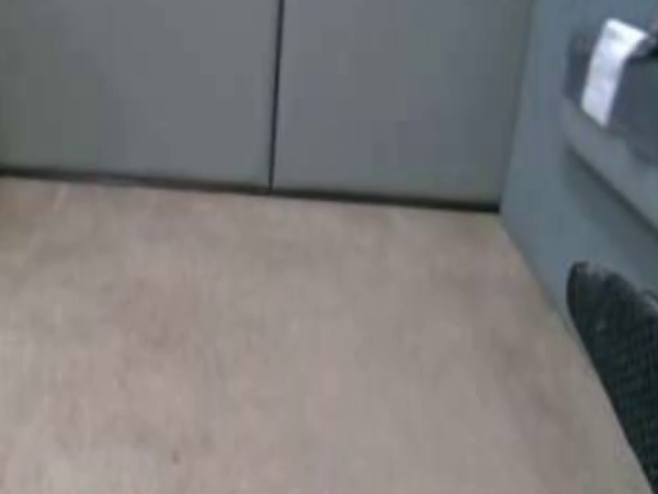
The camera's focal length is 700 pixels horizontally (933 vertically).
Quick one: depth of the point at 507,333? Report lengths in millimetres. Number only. 978
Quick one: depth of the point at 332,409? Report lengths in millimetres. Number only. 779
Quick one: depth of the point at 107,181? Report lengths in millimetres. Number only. 1188
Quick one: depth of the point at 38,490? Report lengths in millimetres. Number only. 603
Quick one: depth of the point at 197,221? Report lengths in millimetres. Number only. 1089
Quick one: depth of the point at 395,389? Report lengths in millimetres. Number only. 831
